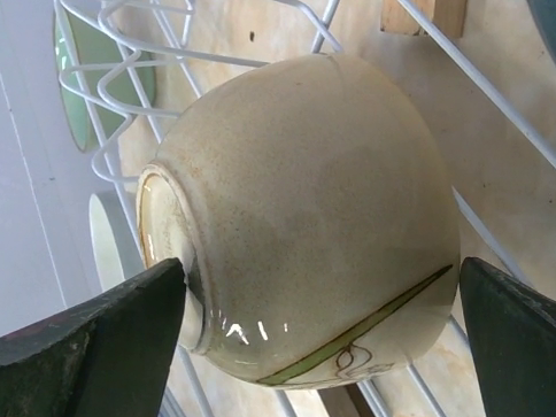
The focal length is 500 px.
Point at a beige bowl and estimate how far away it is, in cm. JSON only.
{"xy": [296, 200], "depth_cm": 12.0}
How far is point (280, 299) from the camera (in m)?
0.120
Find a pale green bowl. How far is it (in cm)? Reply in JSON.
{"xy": [97, 51], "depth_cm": 38.1}
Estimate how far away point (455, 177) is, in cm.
17.3
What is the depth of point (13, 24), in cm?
53.3
